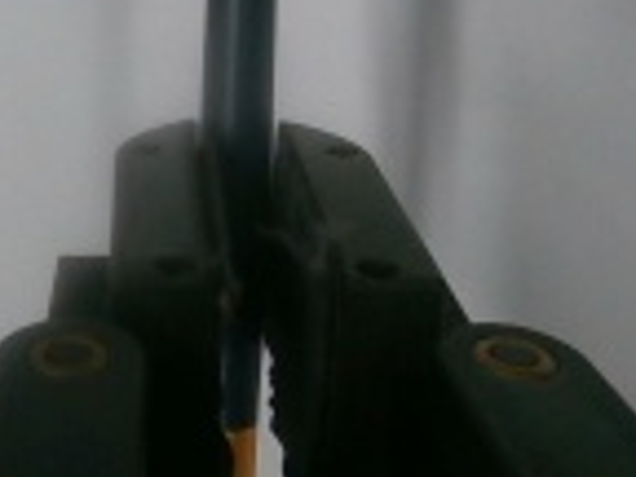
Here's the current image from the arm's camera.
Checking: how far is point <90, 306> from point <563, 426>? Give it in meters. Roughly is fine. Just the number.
0.04
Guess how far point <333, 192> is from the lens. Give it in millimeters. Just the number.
90
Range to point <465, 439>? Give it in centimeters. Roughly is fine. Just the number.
7
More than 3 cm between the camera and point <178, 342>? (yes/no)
Yes
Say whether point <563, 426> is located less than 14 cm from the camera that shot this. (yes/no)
Yes
